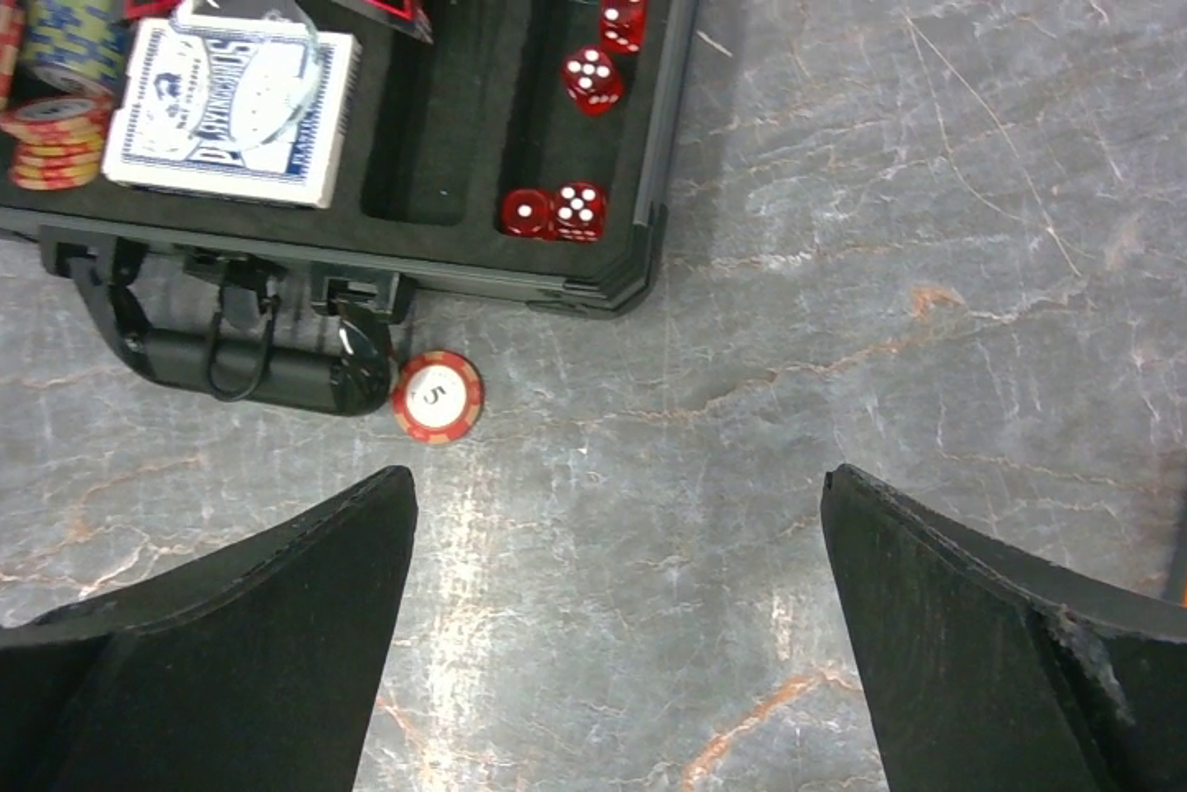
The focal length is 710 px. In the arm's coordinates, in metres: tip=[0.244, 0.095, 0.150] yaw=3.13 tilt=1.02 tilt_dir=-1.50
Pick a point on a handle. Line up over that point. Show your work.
Handle: pixel (188, 362)
Spot straight below the gripper: (669, 484)
Error right in the picture ≈ -0.201 m
Error up in the picture ≈ 0.051 m
Picture right, in the arm's axes = (cos(yaw), sin(yaw)) = (cos(3.13), sin(3.13)) = (-1.000, 0.012)
Picture up, in the arm's axes = (-sin(yaw), cos(yaw)) = (-0.012, -1.000)
Move = error right × picture right + error up × picture up = -0.201 × (-1.000, 0.012) + 0.051 × (-0.012, -1.000) = (0.200, -0.053) m
New position = tip + move = (0.244, 0.095) + (0.200, -0.053) = (0.444, 0.042) m
Distance to move = √(0.200² + (-0.053)²) = 0.207 m
Lined up to begin with (within 0.02 m)? 0.207 ≥ 0.02, so no
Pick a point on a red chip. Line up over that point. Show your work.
Red chip: pixel (436, 400)
Spot straight below the gripper: (669, 484)
Error right in the picture ≈ -0.098 m
Error up in the picture ≈ 0.035 m
Picture right, in the arm's axes = (cos(yaw), sin(yaw)) = (cos(3.13), sin(3.13)) = (-1.000, 0.012)
Picture up, in the arm's axes = (-sin(yaw), cos(yaw)) = (-0.012, -1.000)
Move = error right × picture right + error up × picture up = -0.098 × (-1.000, 0.012) + 0.035 × (-0.012, -1.000) = (0.098, -0.036) m
New position = tip + move = (0.244, 0.095) + (0.098, -0.036) = (0.342, 0.059) m
Distance to move = √(0.098² + (-0.036)²) = 0.104 m
Lined up to begin with (within 0.02 m)? 0.104 ≥ 0.02, so no
